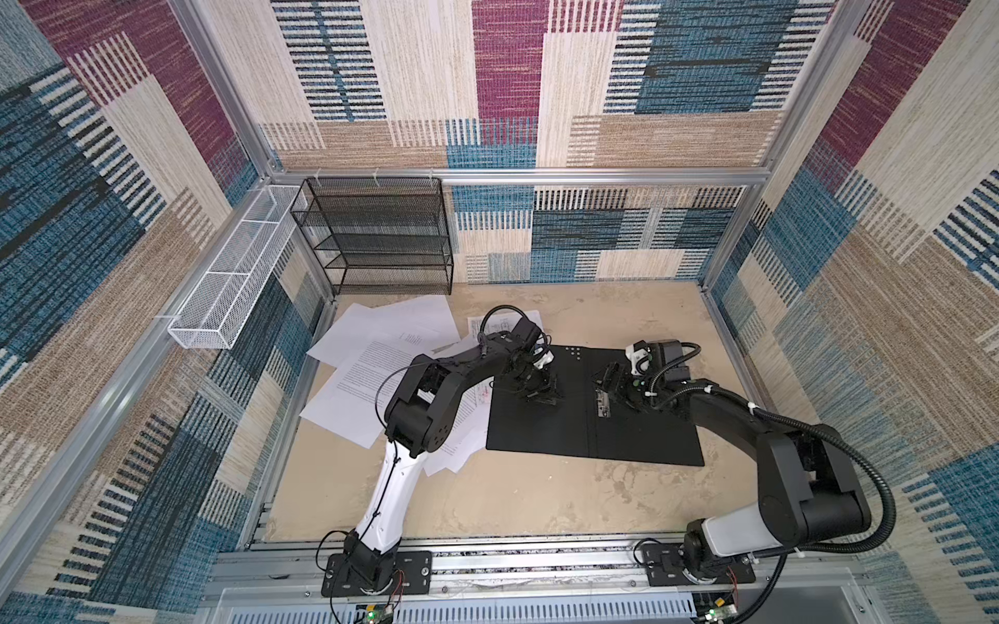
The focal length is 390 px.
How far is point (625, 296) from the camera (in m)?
1.211
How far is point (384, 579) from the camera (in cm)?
67.1
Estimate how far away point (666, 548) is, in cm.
76.7
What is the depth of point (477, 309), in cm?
117.8
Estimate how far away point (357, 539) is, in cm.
64.6
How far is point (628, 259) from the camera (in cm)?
121.4
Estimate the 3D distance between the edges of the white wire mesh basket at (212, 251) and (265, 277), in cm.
12.0
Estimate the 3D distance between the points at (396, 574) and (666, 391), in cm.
60.3
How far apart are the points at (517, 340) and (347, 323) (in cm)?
57.6
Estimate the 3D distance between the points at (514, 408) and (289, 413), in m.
0.587
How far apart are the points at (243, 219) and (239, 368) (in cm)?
31.5
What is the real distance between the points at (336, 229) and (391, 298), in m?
0.247
